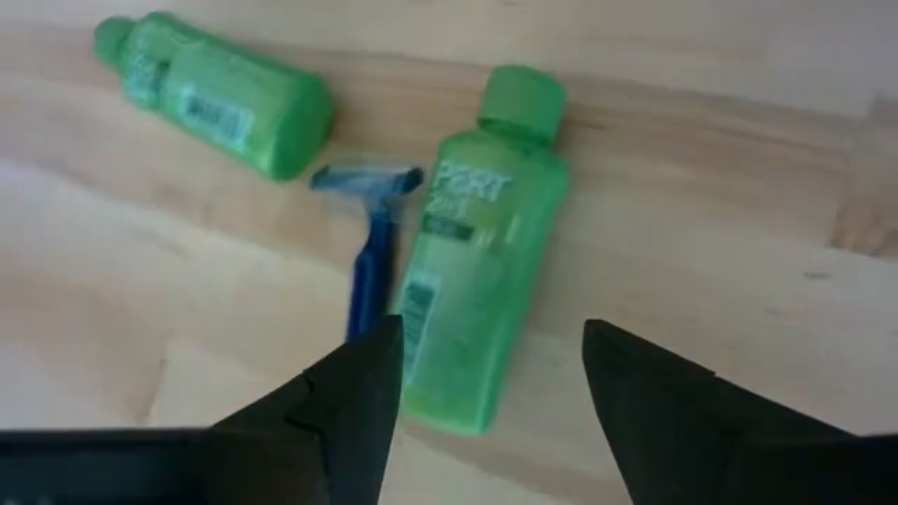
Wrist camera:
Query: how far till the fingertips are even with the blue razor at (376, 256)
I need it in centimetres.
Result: About 4.5 centimetres.
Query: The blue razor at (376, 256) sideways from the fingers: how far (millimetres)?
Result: 35 millimetres left.
